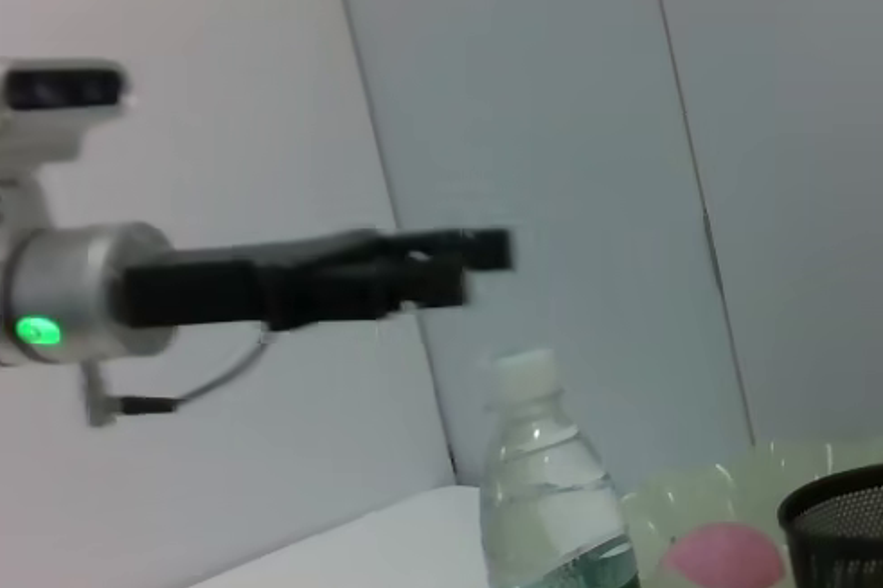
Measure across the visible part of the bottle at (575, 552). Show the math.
Physical size ≈ 5.7 cm
Endpoints: (488, 572), (630, 541)
Apparent size = sqrt((630 - 488)^2 + (572 - 541)^2) = 145 px
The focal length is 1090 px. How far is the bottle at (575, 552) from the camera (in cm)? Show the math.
Depth = focal length * physical size / apparent size = 1090 * 5.7 / 145 = 42.8 cm
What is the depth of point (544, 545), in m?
0.418
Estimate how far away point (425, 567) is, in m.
0.786
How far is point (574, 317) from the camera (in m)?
0.826
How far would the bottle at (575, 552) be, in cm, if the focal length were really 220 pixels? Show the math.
Depth = focal length * physical size / apparent size = 220 * 5.7 / 145 = 8.6 cm
